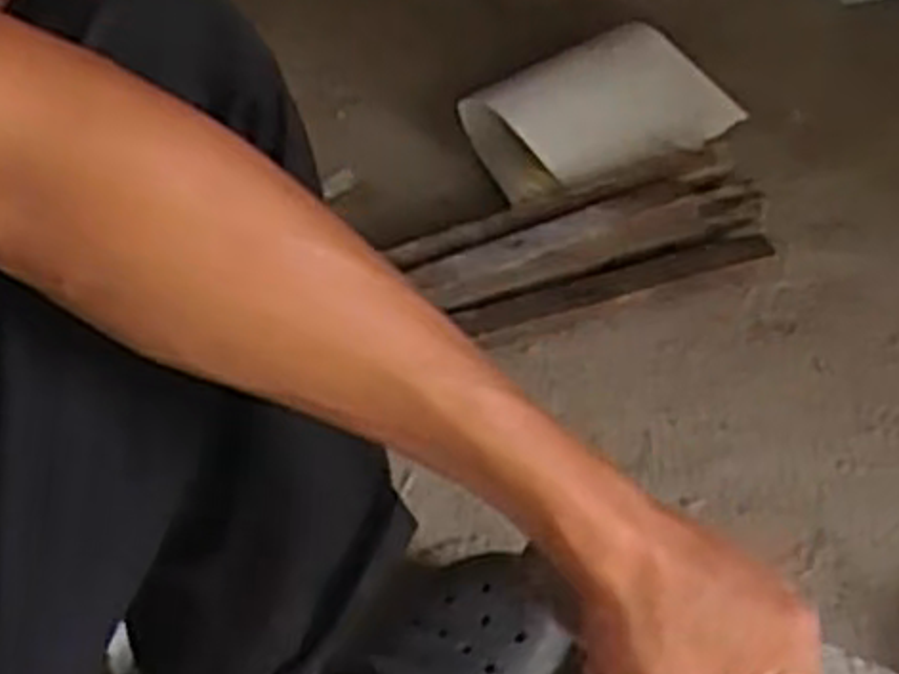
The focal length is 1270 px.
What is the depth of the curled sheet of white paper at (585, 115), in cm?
110.6
